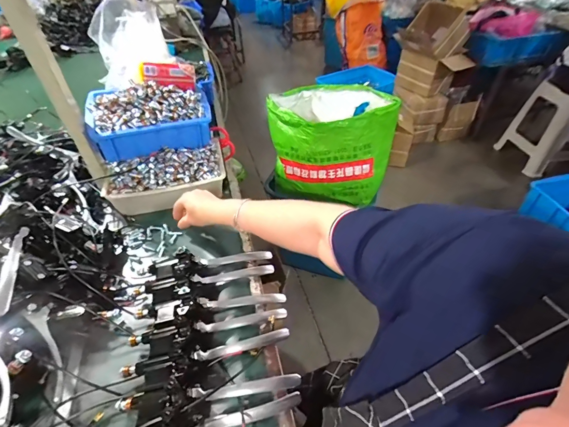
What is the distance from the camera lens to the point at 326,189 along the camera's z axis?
1060mm

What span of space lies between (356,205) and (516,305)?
91.2 centimetres

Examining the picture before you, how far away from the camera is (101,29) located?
2.543 feet

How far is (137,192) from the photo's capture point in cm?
64.7

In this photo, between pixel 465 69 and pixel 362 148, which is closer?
pixel 362 148

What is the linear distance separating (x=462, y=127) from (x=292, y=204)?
2.389 metres

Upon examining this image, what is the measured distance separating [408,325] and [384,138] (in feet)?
2.793

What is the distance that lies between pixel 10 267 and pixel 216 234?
0.332 meters

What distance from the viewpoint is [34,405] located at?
1.416 ft

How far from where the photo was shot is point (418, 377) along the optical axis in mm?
245

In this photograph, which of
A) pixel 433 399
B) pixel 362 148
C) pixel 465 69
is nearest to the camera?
pixel 433 399

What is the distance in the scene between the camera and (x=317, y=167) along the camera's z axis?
1.022m

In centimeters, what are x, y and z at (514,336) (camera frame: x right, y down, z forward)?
(14.6, 7.8, 20.3)

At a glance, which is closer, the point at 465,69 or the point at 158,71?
the point at 158,71

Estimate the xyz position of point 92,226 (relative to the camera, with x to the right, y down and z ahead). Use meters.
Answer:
(-0.358, 0.025, 0.594)

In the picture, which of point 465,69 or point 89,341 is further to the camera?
point 465,69

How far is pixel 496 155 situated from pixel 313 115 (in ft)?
5.656

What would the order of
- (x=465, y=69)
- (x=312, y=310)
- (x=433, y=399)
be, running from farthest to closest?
(x=465, y=69) → (x=312, y=310) → (x=433, y=399)

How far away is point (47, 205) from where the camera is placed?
621 mm

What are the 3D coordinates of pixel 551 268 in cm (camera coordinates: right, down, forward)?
(17.2, 3.5, 20.5)

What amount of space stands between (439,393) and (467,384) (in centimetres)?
2.3

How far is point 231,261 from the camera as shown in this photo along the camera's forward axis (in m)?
0.588

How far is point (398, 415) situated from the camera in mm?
249
